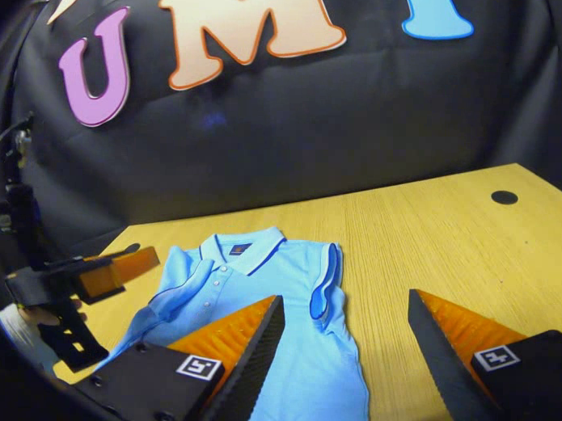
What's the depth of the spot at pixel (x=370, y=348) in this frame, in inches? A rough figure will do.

9 inches

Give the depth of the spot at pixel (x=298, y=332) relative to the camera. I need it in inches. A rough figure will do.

11 inches

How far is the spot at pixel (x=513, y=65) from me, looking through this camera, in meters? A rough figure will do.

0.31 meters

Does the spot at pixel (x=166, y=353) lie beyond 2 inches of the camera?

yes

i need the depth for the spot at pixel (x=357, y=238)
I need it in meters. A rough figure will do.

0.40 meters

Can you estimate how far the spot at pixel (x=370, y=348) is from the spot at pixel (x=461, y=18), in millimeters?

664 millimeters

